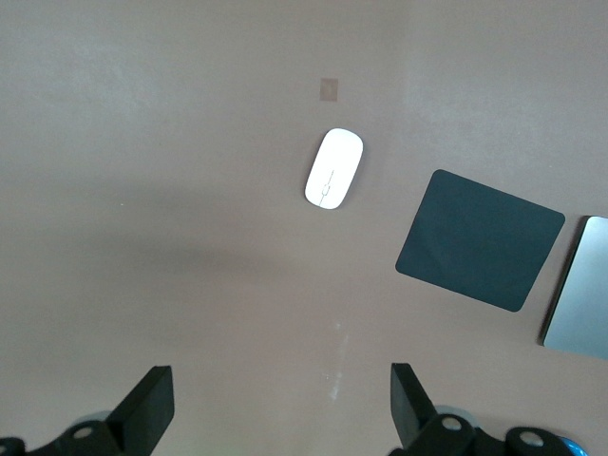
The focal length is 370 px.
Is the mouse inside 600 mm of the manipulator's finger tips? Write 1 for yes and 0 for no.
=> 1
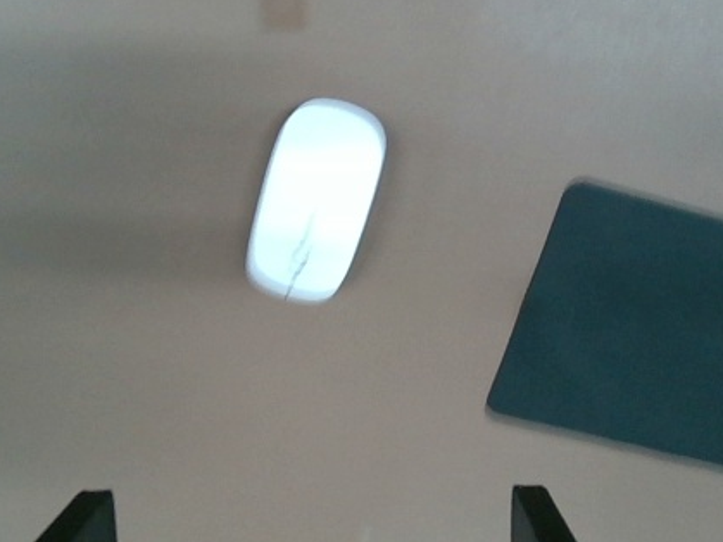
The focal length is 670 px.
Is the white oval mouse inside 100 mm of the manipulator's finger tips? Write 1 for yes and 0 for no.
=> 0
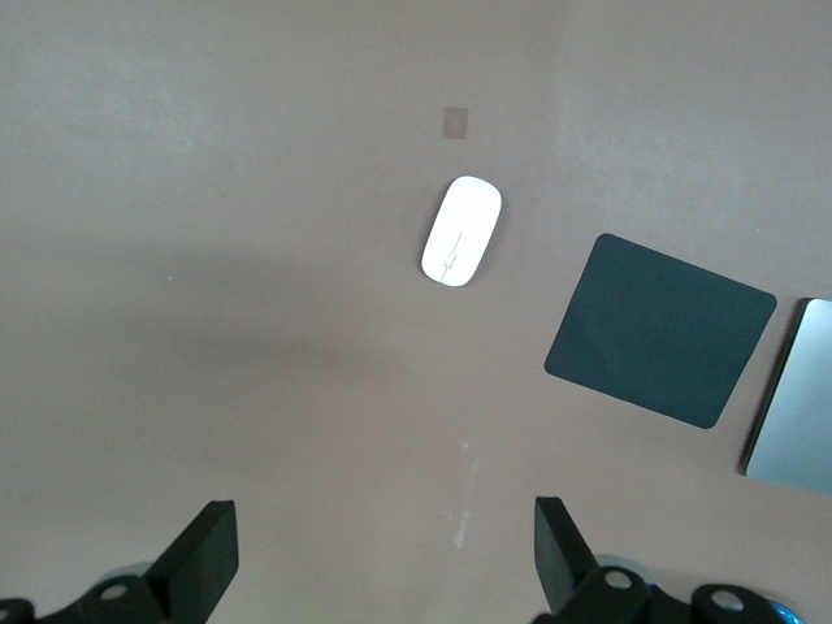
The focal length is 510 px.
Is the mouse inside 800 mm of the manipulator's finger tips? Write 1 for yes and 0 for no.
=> 1
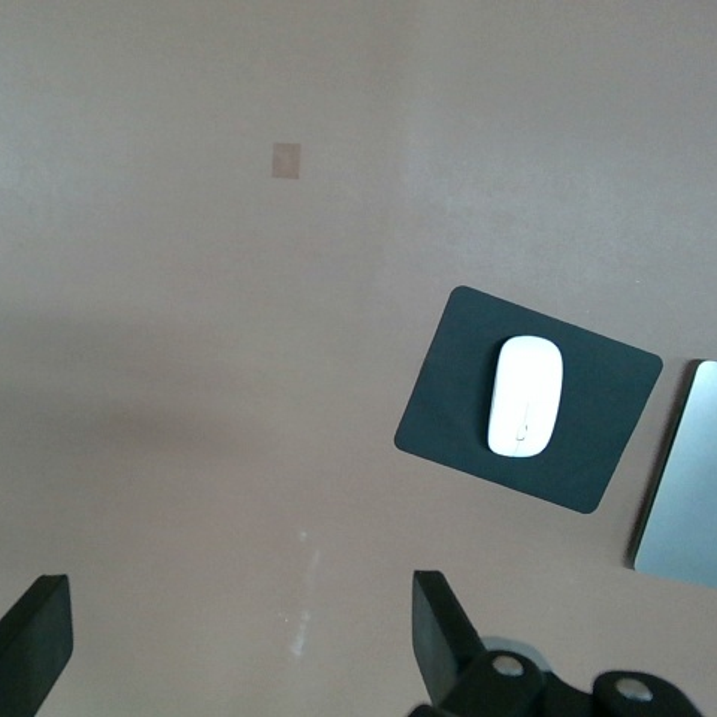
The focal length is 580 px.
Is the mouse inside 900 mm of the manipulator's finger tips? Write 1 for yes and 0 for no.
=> 1
